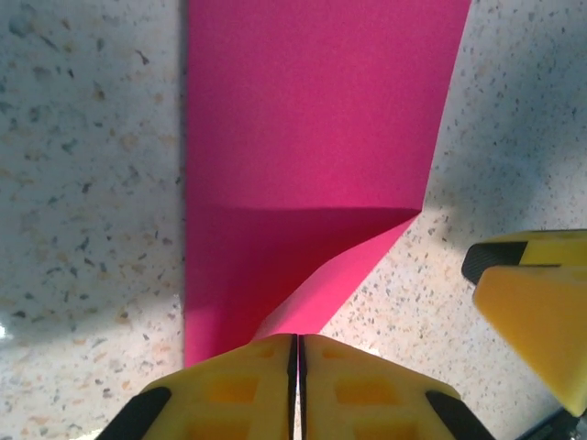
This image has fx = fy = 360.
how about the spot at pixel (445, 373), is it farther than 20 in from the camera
no

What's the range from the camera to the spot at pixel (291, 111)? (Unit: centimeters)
It's 10.2 cm away.

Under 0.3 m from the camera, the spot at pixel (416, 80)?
yes

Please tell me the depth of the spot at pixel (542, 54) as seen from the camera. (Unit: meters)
Maybe 0.155 m.

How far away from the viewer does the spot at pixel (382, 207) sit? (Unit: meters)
Depth: 0.135 m.

